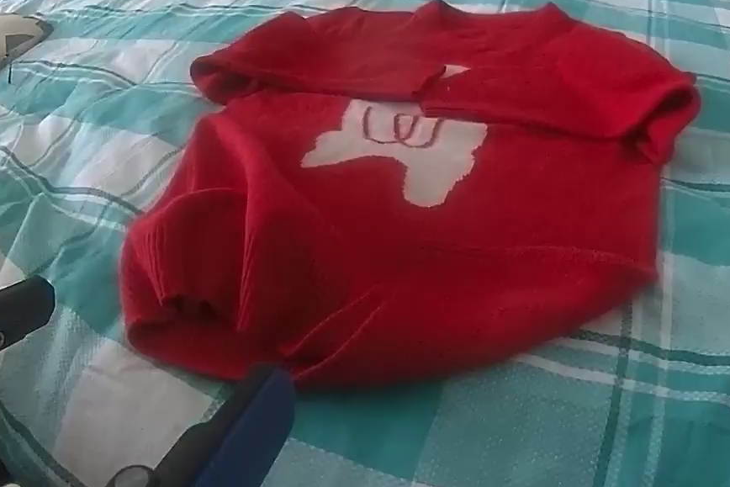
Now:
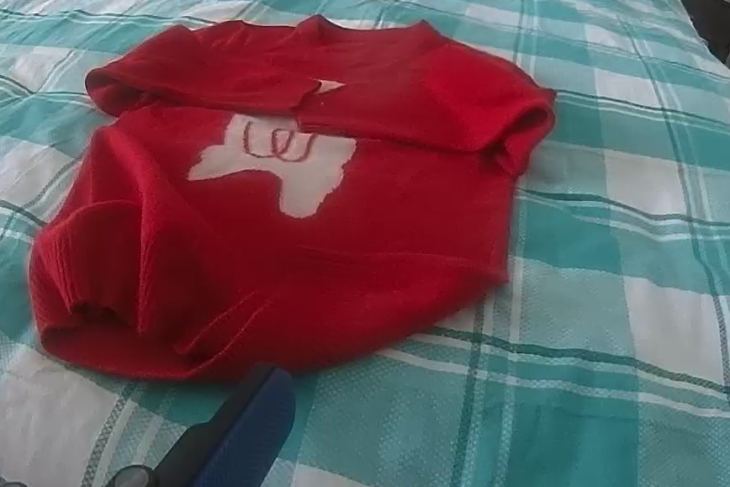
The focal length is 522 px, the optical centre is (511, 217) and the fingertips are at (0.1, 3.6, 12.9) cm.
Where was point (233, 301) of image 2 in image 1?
[348, 298]
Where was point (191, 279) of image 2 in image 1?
[300, 273]
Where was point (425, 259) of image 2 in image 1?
[567, 254]
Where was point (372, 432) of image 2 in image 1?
[502, 449]
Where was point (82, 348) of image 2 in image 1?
[174, 345]
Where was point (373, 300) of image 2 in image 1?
[508, 299]
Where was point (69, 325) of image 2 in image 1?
[160, 319]
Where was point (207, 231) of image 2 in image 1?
[319, 221]
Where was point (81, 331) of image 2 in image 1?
[173, 327]
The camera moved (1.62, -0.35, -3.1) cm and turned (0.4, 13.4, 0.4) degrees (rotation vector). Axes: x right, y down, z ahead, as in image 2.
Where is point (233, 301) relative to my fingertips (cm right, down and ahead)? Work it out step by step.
Same point in image 1: (348, 298)
Lens distortion: too large to triangulate
Depth by eye ≈ 23.5 cm
Right of the camera ≈ -14.1 cm
Down from the camera ≈ 4.3 cm
Offset = (right, down, depth) - fingertips = (-14.1, 4.3, 23.5) - (0.1, 3.6, 12.9) = (-14.2, 0.7, 10.6) cm
Between the fingers? no
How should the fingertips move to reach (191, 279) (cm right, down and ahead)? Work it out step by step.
Same point in image 1: (300, 273)
Lens distortion: too large to triangulate
Depth by eye ≈ 23.4 cm
Right of the camera ≈ -16.7 cm
Down from the camera ≈ 3.2 cm
Offset = (right, down, depth) - fingertips = (-16.7, 3.2, 23.4) - (0.1, 3.6, 12.9) = (-16.8, -0.4, 10.5) cm
Between the fingers? no
